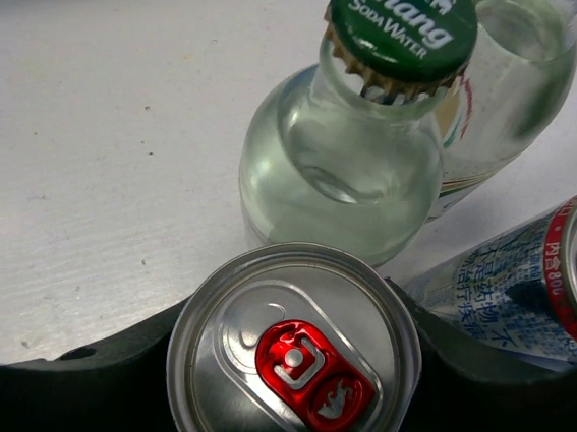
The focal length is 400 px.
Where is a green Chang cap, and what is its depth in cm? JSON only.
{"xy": [414, 37], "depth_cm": 6.6}
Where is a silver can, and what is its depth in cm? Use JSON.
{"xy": [295, 354], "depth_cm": 8.4}
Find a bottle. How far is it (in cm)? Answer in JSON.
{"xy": [340, 164], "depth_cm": 9.8}
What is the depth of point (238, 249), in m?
0.219
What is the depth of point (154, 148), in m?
0.228
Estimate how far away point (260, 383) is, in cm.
8.2
